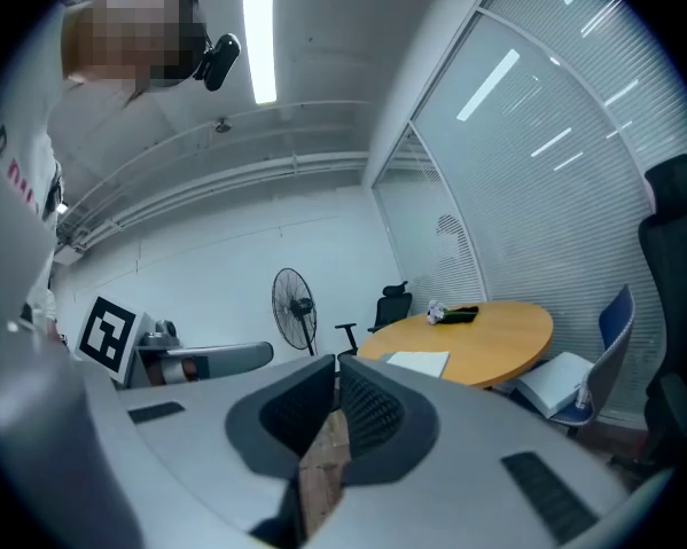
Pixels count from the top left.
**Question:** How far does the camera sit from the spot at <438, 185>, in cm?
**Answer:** 122.4 cm, roughly.

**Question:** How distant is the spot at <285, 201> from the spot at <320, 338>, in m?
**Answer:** About 1.978 m, straight-line.

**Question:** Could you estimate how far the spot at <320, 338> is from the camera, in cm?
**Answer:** I'd estimate 206.0 cm.

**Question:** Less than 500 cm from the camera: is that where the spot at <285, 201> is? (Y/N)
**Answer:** Y

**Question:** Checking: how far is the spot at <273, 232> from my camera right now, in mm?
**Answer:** Its depth is about 2210 mm.

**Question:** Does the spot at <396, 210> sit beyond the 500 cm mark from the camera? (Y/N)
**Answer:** N

